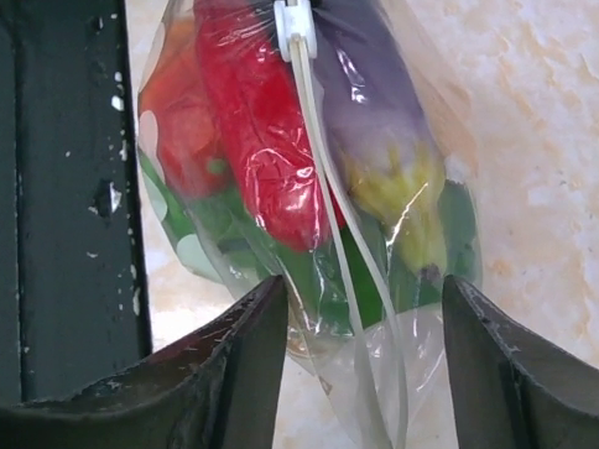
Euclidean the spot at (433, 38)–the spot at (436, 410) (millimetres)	242
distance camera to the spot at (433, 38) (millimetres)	357
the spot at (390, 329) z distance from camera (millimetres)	148
